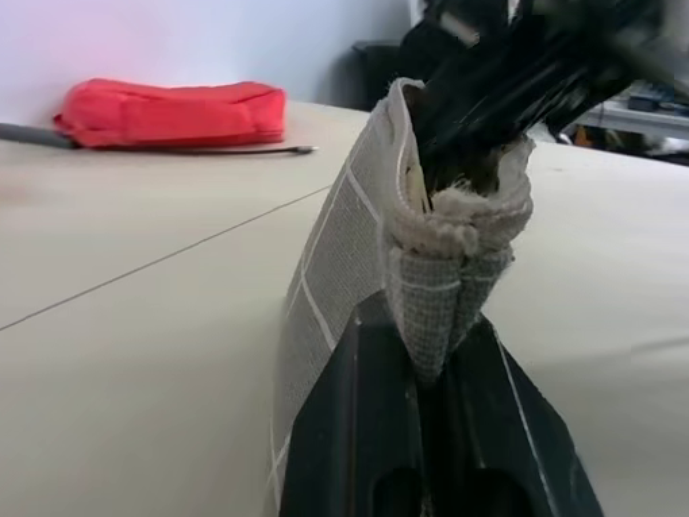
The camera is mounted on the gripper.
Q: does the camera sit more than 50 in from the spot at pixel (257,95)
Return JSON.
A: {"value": false}
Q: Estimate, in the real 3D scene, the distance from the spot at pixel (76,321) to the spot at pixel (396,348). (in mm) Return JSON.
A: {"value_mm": 236}
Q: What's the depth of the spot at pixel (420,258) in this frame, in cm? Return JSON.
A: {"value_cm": 6.3}
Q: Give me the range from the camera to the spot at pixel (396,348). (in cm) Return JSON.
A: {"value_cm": 6.7}
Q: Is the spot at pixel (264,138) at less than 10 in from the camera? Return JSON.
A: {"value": false}
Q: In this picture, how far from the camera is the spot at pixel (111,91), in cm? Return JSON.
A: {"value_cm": 56.5}
